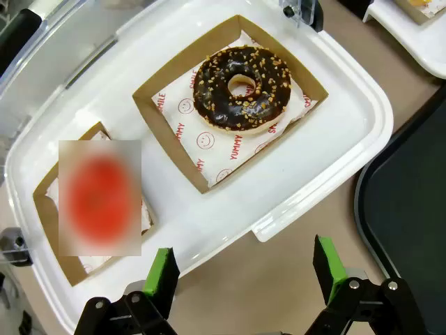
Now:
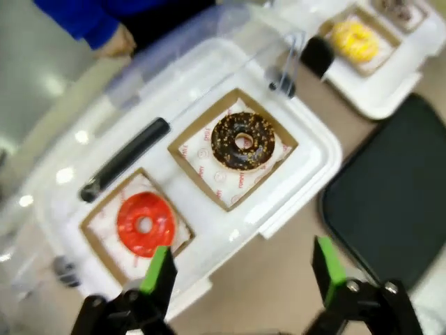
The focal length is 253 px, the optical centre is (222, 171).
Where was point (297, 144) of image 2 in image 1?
[325, 95]
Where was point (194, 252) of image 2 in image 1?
[157, 246]
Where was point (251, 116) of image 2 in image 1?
[256, 50]
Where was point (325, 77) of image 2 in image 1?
[369, 13]
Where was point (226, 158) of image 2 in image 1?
[208, 109]
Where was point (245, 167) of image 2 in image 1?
[238, 125]
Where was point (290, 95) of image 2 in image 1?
[314, 25]
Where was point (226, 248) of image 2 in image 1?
[202, 248]
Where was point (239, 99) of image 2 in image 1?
[243, 32]
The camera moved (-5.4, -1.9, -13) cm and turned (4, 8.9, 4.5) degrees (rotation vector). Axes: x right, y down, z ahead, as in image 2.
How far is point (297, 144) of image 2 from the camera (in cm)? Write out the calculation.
In image 1: (325, 95)
Lens distortion: too large to triangulate
Depth by eye: about 35.5 cm
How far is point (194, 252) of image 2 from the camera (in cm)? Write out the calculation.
In image 1: (157, 246)
Lens distortion: too large to triangulate
Depth by eye: about 35.5 cm
